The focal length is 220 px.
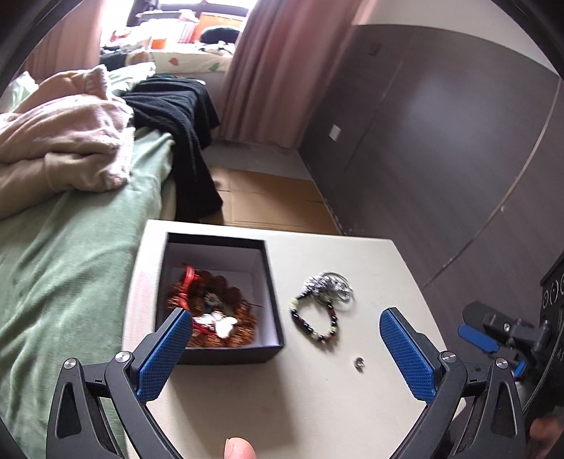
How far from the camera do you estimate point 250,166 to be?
1.33m

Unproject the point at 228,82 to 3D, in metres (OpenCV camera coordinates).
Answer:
(-0.330, -0.914, 1.134)

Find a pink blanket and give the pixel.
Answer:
(60, 137)

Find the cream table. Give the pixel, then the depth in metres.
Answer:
[320,390], 0.179 metres

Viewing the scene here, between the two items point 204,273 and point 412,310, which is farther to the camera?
point 412,310

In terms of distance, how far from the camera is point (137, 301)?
0.608 feet

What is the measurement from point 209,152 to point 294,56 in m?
0.84

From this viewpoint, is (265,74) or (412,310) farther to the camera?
(265,74)

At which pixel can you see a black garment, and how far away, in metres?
[183, 119], 0.535 metres

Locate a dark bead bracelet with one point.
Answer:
(316, 321)

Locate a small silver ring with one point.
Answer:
(359,363)

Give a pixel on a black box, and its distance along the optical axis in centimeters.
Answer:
(273, 303), 18.3 centimeters

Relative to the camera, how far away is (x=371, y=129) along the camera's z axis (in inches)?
36.47

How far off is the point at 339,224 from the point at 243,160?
0.71 metres

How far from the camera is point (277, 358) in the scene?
0.20m

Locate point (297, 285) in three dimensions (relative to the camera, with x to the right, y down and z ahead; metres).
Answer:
(0.019, 0.070, 0.271)

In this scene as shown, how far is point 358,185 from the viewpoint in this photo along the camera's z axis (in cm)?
101.6

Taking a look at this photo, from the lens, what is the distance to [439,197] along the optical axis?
60.1 cm

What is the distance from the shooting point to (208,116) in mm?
963

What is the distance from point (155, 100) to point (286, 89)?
3.419ft

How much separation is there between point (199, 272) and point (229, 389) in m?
0.12

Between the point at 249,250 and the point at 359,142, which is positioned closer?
the point at 249,250

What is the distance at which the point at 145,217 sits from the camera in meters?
0.30
